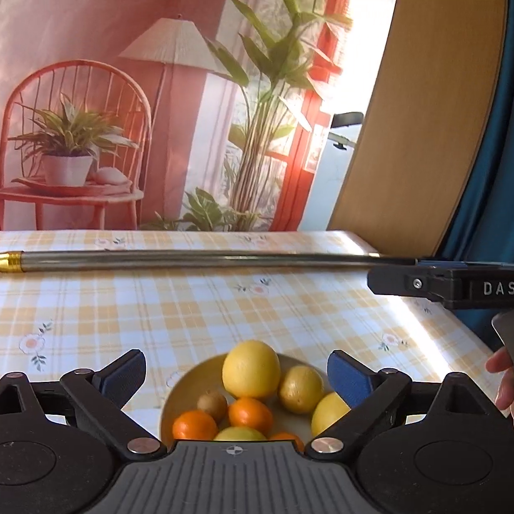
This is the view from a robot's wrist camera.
Question: How far away does the kiwi at column 213, row 405 sit from the point where this was shot? Measure in m. Format: JSON
Answer: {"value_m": 0.252}

Question: Give an estimate of the distance between the table at column 116, row 315 and the pale yellow bowl at column 185, row 384. Measure in m. Format: JSON
Answer: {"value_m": 0.139}

Question: Width across the large lemon at column 250, row 369, please. Measure in m. Format: JSON
Answer: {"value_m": 0.055}

